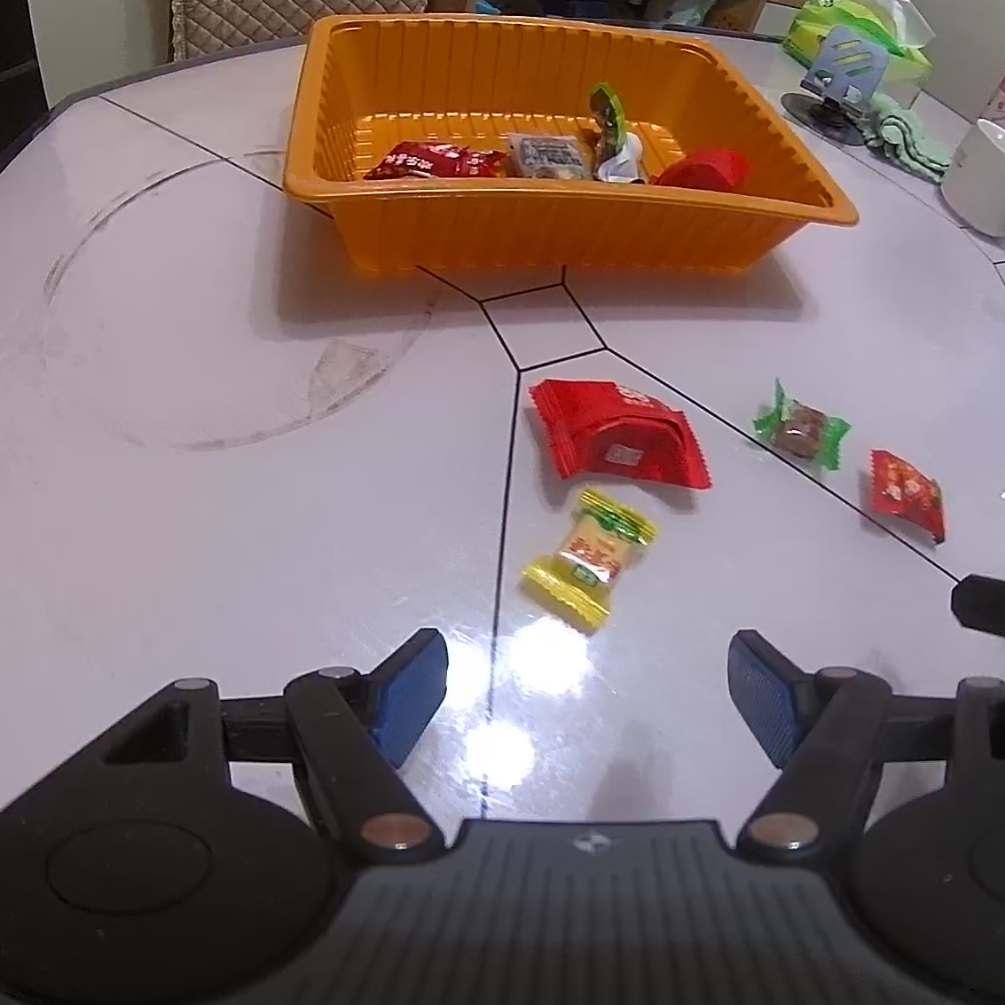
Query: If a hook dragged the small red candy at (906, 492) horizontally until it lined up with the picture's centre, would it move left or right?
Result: left
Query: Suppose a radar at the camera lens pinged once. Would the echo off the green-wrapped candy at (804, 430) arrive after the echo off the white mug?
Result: no
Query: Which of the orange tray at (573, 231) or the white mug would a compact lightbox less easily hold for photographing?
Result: the orange tray
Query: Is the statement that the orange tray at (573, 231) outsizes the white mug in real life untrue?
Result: no
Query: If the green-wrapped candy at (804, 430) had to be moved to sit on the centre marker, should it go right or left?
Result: left
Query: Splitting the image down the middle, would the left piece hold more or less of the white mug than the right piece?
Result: less
